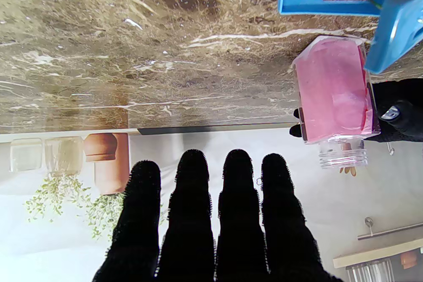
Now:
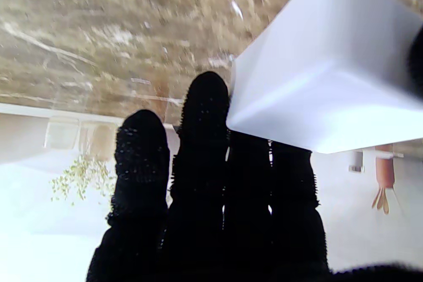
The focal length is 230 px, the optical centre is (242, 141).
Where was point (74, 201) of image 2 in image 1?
[52, 218]
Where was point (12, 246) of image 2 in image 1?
[0, 270]
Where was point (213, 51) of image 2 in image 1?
[134, 60]
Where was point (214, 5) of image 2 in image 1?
[112, 23]
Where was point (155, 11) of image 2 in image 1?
[62, 35]
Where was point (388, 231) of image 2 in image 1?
[358, 191]
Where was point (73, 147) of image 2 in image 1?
[40, 167]
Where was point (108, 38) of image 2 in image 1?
[31, 62]
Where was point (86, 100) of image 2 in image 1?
[38, 119]
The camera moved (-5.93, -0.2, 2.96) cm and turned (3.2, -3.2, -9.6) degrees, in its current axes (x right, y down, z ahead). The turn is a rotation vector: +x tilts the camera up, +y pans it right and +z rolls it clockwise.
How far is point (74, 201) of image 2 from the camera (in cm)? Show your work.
Match in image 1: (52, 218)
Lens distortion: small
With the camera's turn undone = (52, 218) rotated by (-3.2, 3.2, 9.6) degrees = (59, 198)
Disparity in x = 59 - 74 = -15 px
Pixels from centre = 59 - 242 = -183 px
Depth = (focal length · move right - pixels from centre · move ahead) / disparity = (230 · (-5.93) - (-183) · 2.96) / (-15) = (-1363.9 - (-541.68)) / (-15) = -822.22 / (-15) = 54.8 cm
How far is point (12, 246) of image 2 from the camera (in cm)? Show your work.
Match in image 1: (0, 270)
Lens distortion: too large to triangulate
Depth ≈ 49.5 cm
